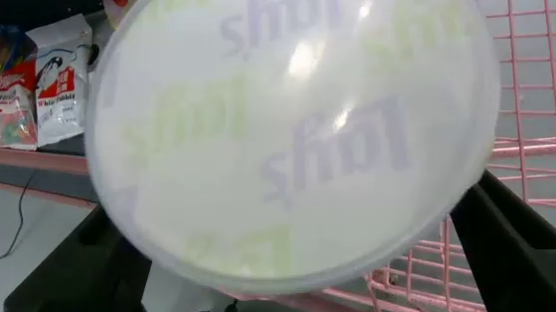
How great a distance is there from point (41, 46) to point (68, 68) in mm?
114

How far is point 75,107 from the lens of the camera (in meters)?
0.544

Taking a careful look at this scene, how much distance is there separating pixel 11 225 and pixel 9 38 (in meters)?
0.931

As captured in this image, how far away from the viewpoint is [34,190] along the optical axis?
118.6 cm

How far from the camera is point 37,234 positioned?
1.230 m

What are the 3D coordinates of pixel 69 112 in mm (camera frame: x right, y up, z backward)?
(-352, 73, -547)

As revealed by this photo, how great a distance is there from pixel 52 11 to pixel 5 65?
150 millimetres

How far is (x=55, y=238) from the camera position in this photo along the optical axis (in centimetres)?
119.5

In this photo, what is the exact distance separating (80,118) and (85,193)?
0.649m

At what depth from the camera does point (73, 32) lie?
0.576 meters

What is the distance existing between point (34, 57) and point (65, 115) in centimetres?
18.2

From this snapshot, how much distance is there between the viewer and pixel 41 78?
58.0 cm

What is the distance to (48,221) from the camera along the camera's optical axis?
1230 millimetres

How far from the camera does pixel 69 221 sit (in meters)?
1.189

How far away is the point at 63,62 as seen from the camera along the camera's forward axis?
567 mm

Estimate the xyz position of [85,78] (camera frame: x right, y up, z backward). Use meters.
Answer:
(-0.328, 0.131, -0.553)

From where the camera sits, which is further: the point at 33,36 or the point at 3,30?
the point at 3,30

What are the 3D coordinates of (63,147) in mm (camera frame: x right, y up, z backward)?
(-374, 14, -565)

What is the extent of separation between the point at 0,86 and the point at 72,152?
0.253 meters
